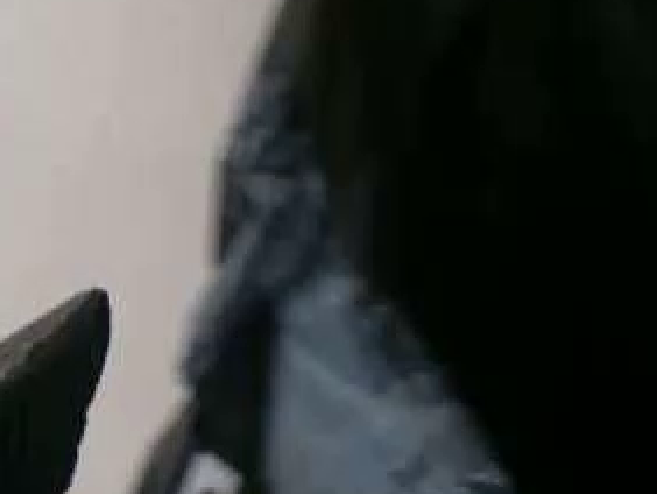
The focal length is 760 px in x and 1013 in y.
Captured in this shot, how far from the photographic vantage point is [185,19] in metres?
0.31

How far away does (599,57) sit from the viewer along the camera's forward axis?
0.21 m

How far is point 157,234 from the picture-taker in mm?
380

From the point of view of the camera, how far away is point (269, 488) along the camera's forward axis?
7.39 inches

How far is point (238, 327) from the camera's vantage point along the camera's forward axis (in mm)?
191

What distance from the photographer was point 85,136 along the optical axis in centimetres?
35.7

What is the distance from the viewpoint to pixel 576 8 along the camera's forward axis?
0.21 meters

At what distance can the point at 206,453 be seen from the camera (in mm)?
188

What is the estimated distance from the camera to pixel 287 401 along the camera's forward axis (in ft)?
0.62
